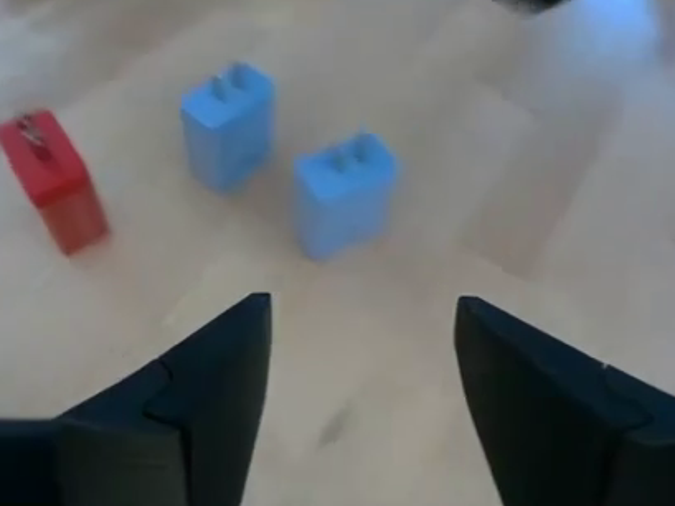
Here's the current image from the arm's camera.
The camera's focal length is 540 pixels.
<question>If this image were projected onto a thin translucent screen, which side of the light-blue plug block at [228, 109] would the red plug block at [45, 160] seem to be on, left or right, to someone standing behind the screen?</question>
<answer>right</answer>
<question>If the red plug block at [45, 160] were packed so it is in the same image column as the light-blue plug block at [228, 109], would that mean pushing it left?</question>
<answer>no</answer>
